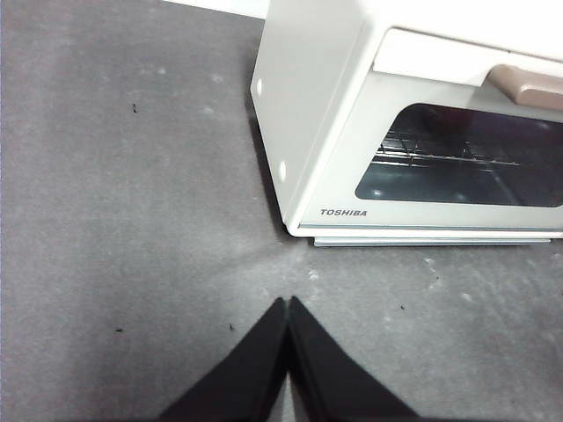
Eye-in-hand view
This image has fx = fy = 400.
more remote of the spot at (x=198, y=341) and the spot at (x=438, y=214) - The spot at (x=438, y=214).
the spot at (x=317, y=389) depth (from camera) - 7.2 centimeters.
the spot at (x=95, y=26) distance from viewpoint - 51.5 centimeters.
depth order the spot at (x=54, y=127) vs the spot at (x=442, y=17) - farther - The spot at (x=54, y=127).
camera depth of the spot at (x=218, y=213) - 35.8 centimeters.
